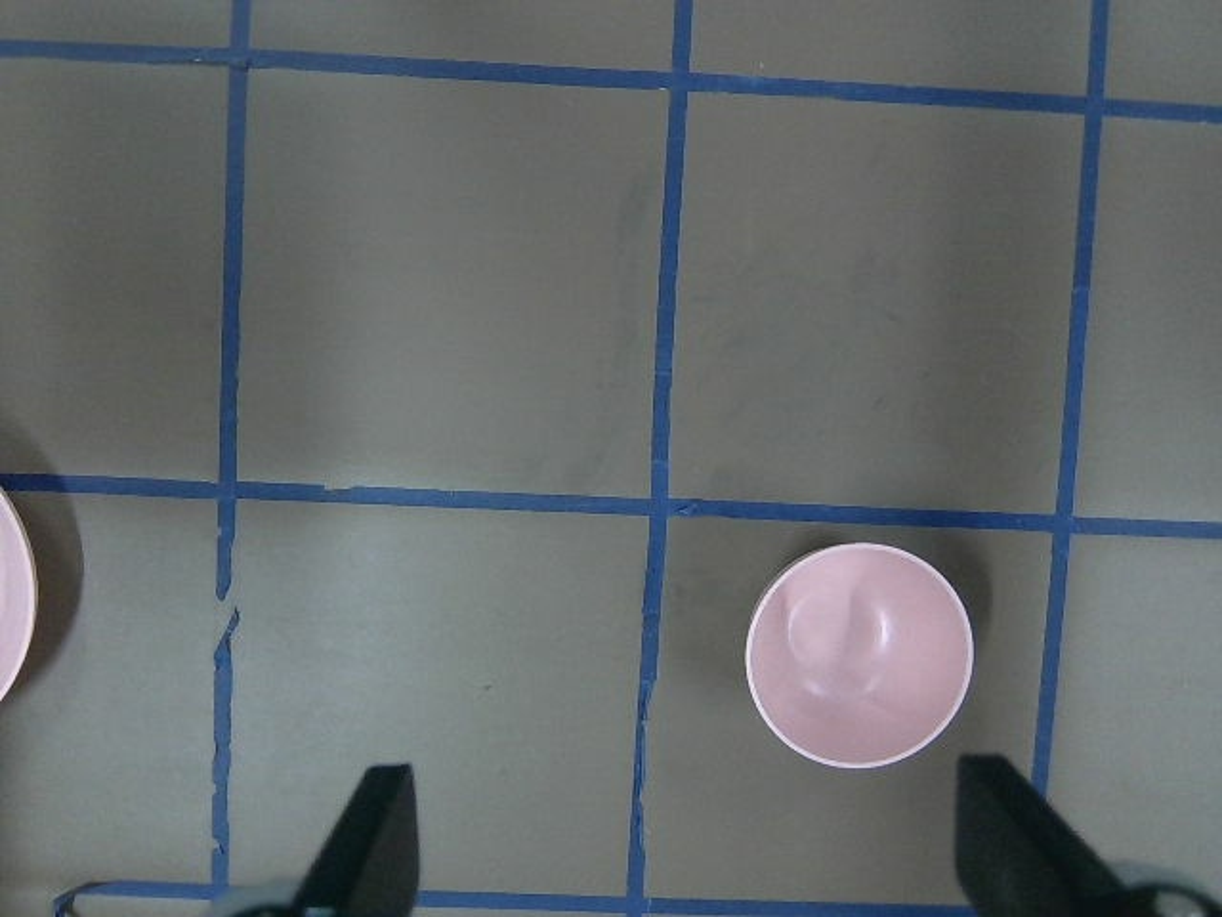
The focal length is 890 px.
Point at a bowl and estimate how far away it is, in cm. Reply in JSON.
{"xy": [860, 640], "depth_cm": 51.1}
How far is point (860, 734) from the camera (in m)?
0.48
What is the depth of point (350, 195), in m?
0.49
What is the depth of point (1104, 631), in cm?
51.7
